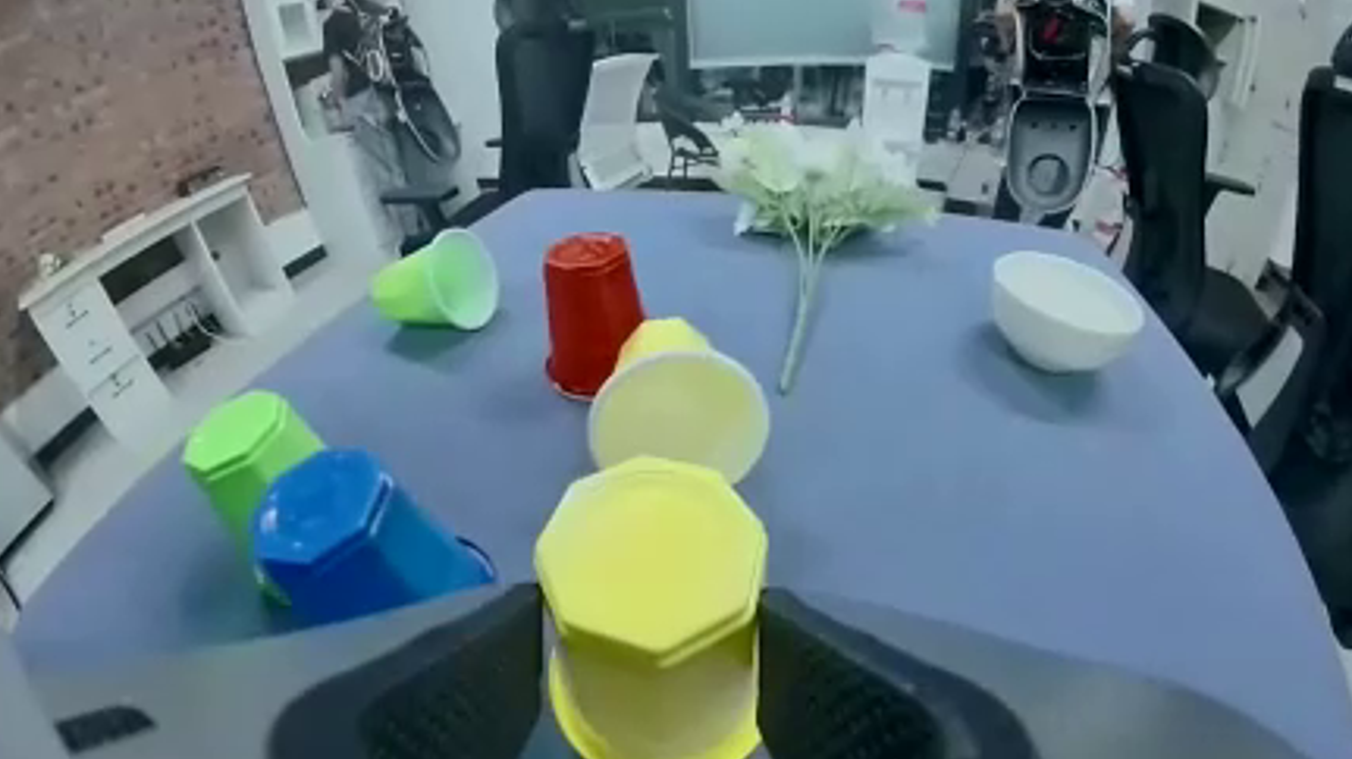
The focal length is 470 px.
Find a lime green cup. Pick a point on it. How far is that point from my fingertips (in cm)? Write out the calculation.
Where the fingertips would meet: at (624, 586), depth ≈ 10.7 cm
Lime green cup: at (450, 283), depth ≈ 33.0 cm
Ahead = object depth − fingertip depth = 33.0 − 10.7 = 22.3 cm
Right of the fingertips ≈ -14.2 cm
Down from the fingertips ≈ -11.2 cm
Total distance = √(ahead² + right² + down²) = √(22.3² + (-14.2)² + (-11.2)²) = 28.7 cm
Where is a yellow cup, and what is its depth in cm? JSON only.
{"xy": [650, 559], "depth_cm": 10.4}
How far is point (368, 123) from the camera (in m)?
2.216
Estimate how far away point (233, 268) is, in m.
2.093
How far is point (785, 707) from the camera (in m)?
0.092
